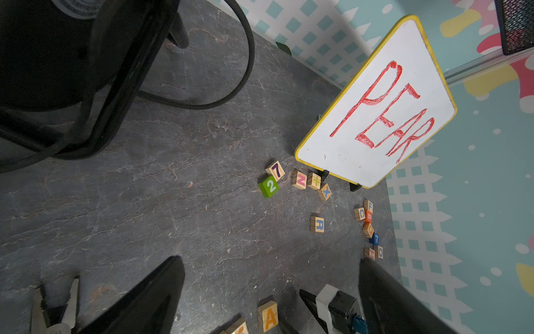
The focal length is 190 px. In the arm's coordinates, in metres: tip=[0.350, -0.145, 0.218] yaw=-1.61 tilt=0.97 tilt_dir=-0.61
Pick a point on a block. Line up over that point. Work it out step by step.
Block: at (267, 311)
Going straight down, the gripper lands at: (174, 241)
Offset right in the image ≈ 0.149 m
Offset up in the image ≈ -0.104 m
Image right, in the arm's axes = (cos(yaw), sin(yaw)) = (cos(-1.61), sin(-1.61)) = (-0.039, -0.999)
Image up, in the arm's axes = (-sin(yaw), cos(yaw)) = (0.999, -0.039)
Move = offset right × image right + offset up × image up = 0.149 × (-0.039, -0.999) + (-0.104) × (0.999, -0.039) = (-0.110, -0.145) m
New position = tip + move = (0.350, -0.145) + (-0.110, -0.145) = (0.240, -0.290) m
Distance to move = √((-0.110)² + (-0.145)²) = 0.182 m
Lined up already (within 0.02 m)? 0.182 ≥ 0.02, so no
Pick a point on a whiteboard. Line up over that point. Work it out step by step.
Whiteboard: at (393, 106)
Going straight down, the gripper lands at: (174, 241)
Offset right in the image ≈ 0.333 m
Offset up in the image ≈ 0.230 m
Image right, in the arm's axes = (cos(yaw), sin(yaw)) = (cos(-1.61), sin(-1.61)) = (-0.039, -0.999)
Image up, in the arm's axes = (-sin(yaw), cos(yaw)) = (0.999, -0.039)
Move = offset right × image right + offset up × image up = 0.333 × (-0.039, -0.999) + 0.230 × (0.999, -0.039) = (0.217, -0.342) m
New position = tip + move = (0.350, -0.145) + (0.217, -0.342) = (0.567, -0.487) m
Distance to move = √(0.217² + (-0.342)²) = 0.405 m
Lined up already (within 0.02 m)? 0.405 ≥ 0.02, so no
